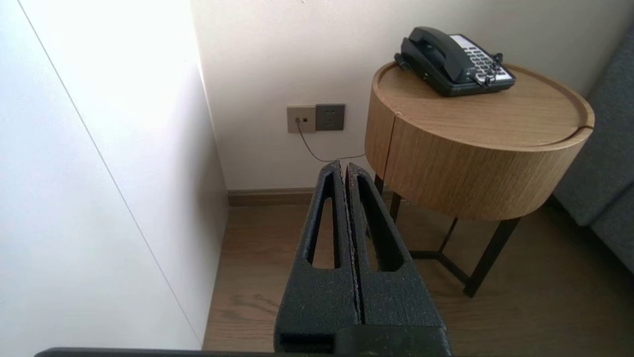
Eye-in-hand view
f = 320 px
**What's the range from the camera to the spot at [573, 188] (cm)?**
101.5 centimetres

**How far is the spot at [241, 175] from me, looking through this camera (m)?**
1.128 metres

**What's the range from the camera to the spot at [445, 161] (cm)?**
52.7 centimetres

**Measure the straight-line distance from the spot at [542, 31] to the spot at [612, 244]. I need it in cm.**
64.4 centimetres

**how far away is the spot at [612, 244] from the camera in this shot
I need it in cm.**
92.2 centimetres

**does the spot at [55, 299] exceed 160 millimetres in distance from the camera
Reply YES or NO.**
YES

